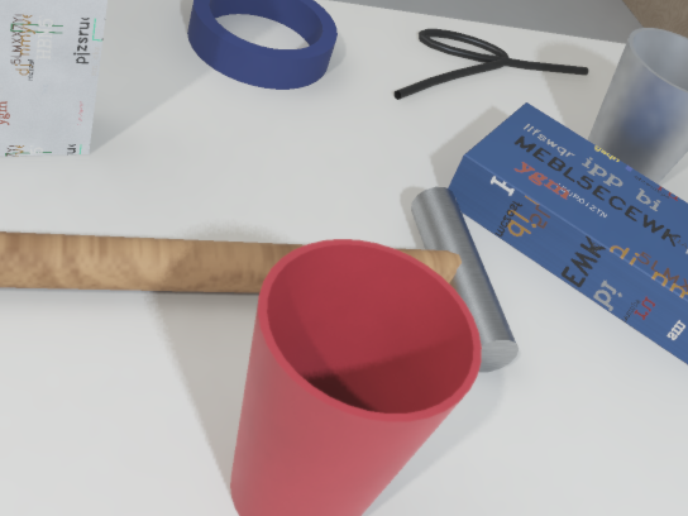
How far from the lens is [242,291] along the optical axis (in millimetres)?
435

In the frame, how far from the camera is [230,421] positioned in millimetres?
393

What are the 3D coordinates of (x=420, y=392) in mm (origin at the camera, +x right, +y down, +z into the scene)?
(29, 51, 342)

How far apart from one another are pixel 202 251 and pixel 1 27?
0.136m

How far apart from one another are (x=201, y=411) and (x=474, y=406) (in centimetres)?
13.2

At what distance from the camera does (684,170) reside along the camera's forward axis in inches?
25.53

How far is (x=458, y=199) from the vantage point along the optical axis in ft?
1.752

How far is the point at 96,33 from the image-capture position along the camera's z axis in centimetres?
42.9

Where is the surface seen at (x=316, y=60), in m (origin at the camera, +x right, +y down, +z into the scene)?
(-0.018, -0.128, 0.573)

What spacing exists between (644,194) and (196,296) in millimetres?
282

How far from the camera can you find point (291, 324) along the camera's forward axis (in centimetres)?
34.4

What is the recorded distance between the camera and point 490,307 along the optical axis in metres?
0.448

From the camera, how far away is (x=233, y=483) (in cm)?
36.2

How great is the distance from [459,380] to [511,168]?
0.780 ft

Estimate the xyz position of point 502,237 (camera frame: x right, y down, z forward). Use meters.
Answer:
(0.095, -0.012, 0.529)

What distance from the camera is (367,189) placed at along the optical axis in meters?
0.529
